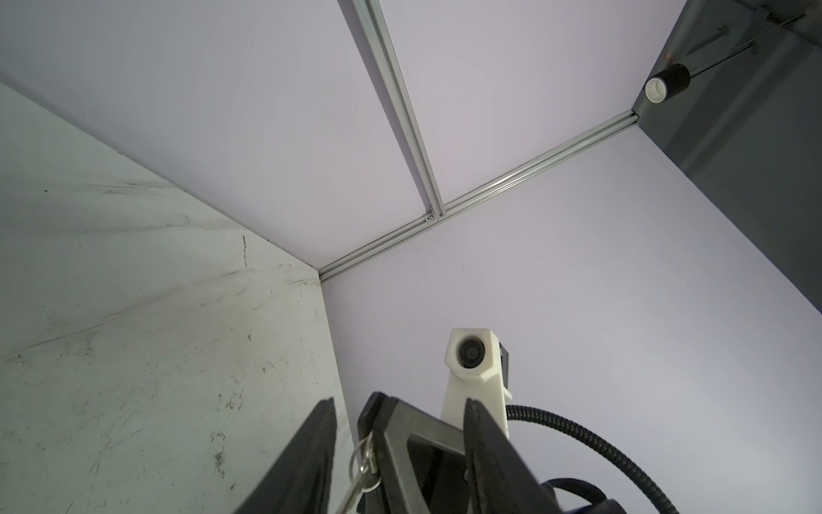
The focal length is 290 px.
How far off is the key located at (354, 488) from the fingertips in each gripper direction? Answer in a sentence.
Relative to the jaws and in their own frame, the key located at (354, 488) is 2cm to the left, 3cm down and 0cm back.

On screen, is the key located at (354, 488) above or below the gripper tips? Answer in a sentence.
In the photo, the key located at (354, 488) is below the gripper tips.

